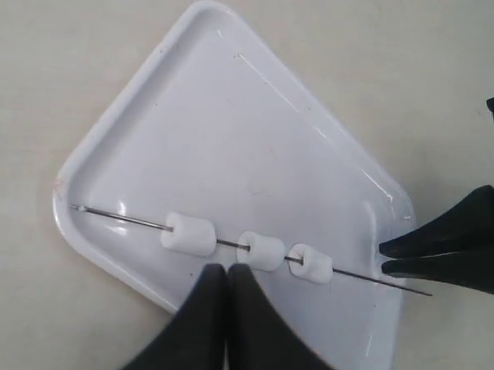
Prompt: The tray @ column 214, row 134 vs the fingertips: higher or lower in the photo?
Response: Higher

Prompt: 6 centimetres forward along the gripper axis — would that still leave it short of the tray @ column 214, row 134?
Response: Yes

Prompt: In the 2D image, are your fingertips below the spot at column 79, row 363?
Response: No

